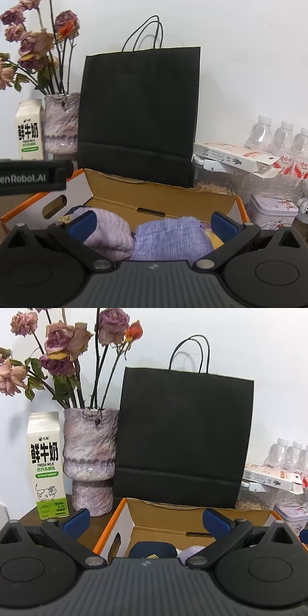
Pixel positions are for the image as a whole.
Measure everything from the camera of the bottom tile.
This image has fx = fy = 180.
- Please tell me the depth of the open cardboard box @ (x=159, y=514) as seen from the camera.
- Approx. 33.8cm
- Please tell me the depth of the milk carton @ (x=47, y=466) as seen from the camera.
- Approx. 31.0cm
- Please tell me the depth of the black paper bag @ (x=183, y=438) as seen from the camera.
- Approx. 31.7cm
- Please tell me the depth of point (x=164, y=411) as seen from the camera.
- Approx. 31.2cm
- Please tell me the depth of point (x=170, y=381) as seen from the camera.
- Approx. 30.0cm
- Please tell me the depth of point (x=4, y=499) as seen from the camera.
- Approx. 54.6cm
